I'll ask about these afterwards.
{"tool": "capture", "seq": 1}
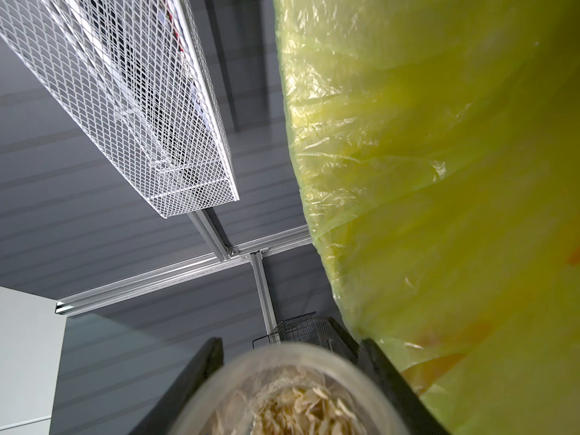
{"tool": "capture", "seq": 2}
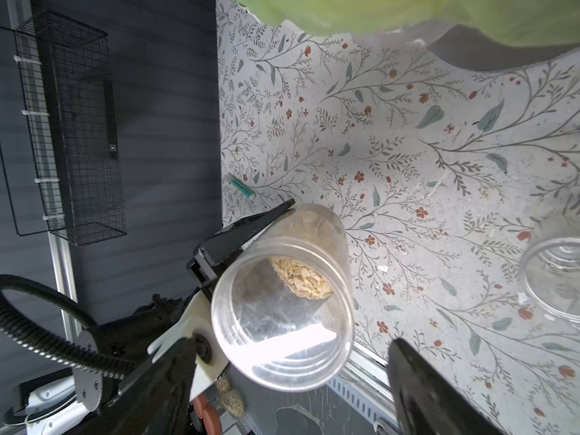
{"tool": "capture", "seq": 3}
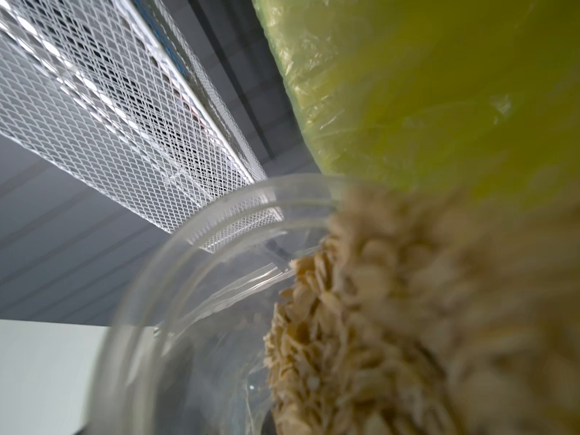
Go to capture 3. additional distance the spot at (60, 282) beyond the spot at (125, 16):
35.5 centimeters
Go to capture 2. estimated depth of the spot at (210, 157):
74.4 centimeters
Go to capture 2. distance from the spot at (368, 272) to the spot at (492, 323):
16.2 centimeters
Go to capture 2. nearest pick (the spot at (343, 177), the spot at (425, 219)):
The spot at (425, 219)
